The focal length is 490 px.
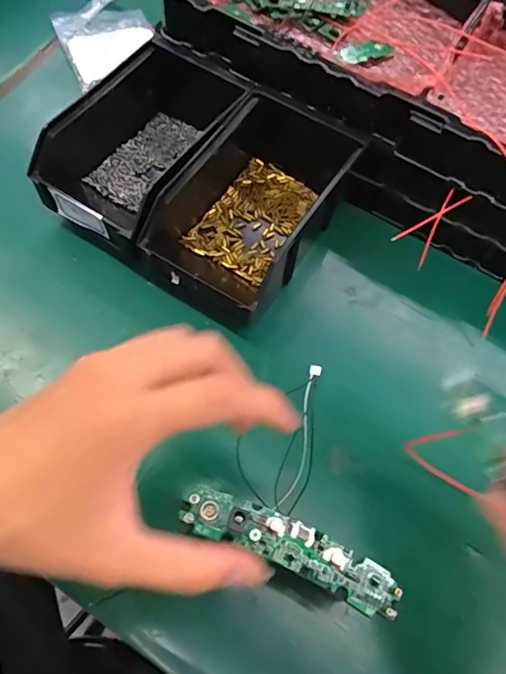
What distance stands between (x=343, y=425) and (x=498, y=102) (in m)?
0.304

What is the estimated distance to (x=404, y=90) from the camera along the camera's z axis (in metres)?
0.371

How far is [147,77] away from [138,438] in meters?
0.358

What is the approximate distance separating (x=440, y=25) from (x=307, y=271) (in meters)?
0.263

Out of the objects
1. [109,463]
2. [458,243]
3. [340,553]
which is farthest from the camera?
[458,243]

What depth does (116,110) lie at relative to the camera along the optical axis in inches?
16.52

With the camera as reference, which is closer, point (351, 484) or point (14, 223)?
point (351, 484)

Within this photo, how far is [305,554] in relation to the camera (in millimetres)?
250

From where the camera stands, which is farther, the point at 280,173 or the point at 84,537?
the point at 280,173

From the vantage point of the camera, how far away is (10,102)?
0.478 m

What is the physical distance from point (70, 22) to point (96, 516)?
520mm

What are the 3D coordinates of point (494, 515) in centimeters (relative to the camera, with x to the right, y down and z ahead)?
(10.8, 8.0, 21.9)

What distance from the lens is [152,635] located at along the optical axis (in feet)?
0.969

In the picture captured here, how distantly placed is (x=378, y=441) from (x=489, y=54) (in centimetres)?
36.1

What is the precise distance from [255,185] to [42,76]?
0.247 meters

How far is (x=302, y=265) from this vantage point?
420mm

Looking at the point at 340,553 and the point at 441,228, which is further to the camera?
the point at 441,228

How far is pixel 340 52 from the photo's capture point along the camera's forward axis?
41.9cm

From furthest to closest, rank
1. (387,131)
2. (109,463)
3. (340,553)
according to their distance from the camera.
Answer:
(387,131), (340,553), (109,463)

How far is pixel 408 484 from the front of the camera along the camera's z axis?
13.63 inches

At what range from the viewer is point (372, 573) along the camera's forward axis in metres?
0.250

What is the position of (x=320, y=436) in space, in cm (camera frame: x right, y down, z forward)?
(5.0, 7.4, 36.3)

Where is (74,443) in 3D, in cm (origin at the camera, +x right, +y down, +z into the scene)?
(-6.9, 4.1, 19.0)
